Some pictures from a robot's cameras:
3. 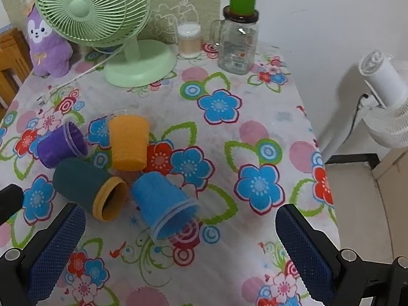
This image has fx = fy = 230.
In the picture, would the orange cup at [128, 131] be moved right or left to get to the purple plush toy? left
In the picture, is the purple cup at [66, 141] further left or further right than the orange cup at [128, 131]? left
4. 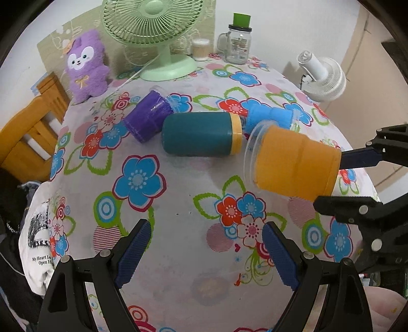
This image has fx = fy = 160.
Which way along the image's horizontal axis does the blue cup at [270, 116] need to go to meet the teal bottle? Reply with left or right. left
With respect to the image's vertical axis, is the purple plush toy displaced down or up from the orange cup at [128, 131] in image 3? up
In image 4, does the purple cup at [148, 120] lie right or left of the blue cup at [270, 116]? left
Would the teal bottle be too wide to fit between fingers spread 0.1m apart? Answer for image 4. no
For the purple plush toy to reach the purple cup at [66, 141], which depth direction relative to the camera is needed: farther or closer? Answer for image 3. closer
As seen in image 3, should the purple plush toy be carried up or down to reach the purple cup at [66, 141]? down
